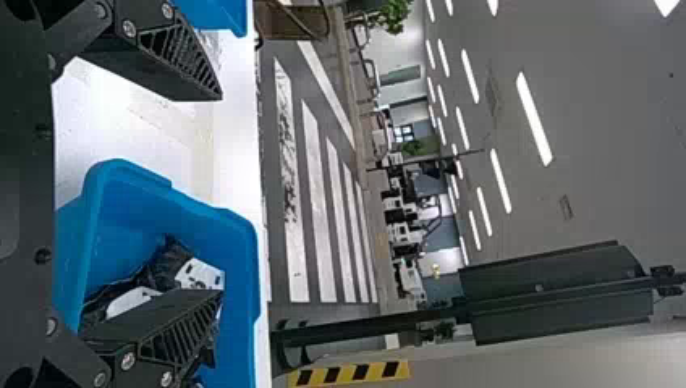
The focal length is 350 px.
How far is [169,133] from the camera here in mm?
448

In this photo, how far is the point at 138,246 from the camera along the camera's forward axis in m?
0.362

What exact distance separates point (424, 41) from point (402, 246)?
4.845 metres

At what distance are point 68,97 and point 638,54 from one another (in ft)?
10.455

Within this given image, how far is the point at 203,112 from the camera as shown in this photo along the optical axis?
53.7 centimetres

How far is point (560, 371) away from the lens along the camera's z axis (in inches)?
76.30

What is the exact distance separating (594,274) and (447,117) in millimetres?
6290

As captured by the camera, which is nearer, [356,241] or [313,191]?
[313,191]

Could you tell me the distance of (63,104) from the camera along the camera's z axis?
1.032 ft

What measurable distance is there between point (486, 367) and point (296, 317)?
4.421ft

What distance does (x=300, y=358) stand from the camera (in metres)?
2.519

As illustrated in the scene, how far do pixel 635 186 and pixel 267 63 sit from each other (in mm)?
3202

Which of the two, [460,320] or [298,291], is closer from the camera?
[460,320]

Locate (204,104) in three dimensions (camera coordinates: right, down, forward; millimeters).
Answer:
(-224, -137, 545)

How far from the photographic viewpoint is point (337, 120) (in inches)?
229.06

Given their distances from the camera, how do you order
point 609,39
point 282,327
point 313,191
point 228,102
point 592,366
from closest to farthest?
point 228,102 < point 592,366 < point 282,327 < point 609,39 < point 313,191

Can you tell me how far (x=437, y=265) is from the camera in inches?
353.97

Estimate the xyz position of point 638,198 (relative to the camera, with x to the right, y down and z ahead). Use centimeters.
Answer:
(226.1, 4.4, 271.6)

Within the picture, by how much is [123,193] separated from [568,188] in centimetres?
446.6

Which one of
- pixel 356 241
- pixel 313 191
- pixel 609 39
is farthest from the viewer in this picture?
pixel 356 241

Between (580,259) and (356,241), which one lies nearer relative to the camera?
(580,259)

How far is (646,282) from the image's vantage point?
1.348 metres

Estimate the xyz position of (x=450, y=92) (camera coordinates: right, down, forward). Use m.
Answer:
(2.118, -2.067, 7.274)
